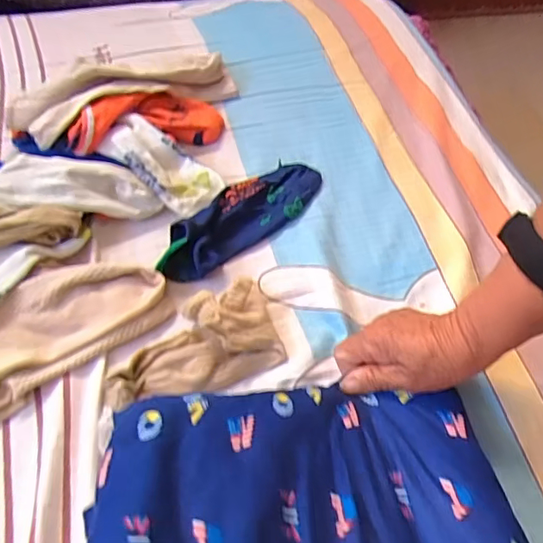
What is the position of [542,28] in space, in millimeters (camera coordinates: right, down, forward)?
(806, -721, 1531)

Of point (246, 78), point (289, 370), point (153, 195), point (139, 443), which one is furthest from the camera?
point (246, 78)

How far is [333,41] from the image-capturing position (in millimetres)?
658

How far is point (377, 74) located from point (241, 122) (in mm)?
186

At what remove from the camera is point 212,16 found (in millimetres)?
692

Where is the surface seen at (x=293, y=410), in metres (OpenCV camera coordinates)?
(0.014, 0.089, 0.331)

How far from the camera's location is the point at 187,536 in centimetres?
25.2

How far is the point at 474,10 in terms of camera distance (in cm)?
141.0

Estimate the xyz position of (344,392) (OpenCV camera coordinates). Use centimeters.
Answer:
(5.4, 8.9, 37.9)

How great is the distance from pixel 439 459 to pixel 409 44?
1.746 ft

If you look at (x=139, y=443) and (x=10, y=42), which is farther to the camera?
(x=10, y=42)

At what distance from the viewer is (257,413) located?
323 millimetres

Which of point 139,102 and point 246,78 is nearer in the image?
point 139,102

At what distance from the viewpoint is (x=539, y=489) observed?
1.150ft

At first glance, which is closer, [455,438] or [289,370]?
[455,438]

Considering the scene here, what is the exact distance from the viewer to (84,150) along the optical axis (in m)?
0.49

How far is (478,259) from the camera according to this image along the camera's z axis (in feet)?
1.52

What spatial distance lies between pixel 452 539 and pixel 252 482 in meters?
0.12

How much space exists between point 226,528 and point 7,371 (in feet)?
0.72

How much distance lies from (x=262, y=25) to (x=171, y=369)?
48.9 cm

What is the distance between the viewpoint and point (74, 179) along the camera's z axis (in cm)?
46.1

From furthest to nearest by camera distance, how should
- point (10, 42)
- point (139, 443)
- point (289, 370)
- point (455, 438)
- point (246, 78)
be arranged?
point (10, 42) > point (246, 78) > point (289, 370) > point (455, 438) > point (139, 443)

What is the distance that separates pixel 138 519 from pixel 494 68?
1.70m
